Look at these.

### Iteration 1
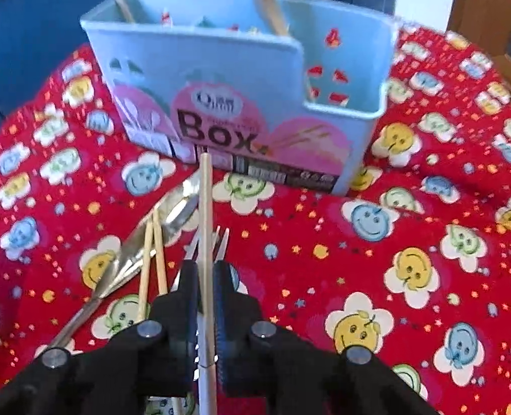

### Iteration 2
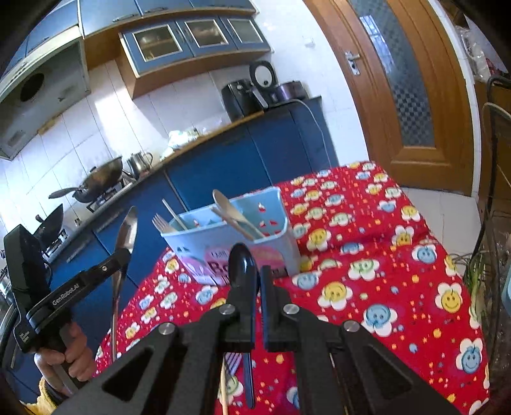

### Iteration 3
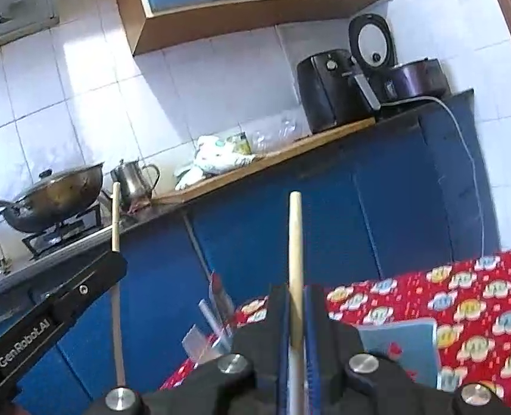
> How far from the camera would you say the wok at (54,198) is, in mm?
792 mm.
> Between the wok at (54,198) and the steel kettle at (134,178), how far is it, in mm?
352 mm.
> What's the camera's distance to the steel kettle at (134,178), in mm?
1120 mm.
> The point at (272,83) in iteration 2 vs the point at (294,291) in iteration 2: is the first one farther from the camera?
Yes.
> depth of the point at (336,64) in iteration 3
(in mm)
1199 mm.
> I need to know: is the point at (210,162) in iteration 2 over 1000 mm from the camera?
No.
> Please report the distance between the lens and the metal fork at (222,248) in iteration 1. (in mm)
185 mm.
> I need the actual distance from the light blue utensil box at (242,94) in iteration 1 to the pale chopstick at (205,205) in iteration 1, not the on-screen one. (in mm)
66 mm.
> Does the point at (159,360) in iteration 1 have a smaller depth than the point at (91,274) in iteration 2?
Yes.
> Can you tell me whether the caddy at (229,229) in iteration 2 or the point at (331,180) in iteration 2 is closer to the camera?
The caddy at (229,229) in iteration 2.
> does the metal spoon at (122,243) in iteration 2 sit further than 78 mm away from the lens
Yes.
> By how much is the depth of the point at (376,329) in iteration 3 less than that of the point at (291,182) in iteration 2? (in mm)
258 mm.
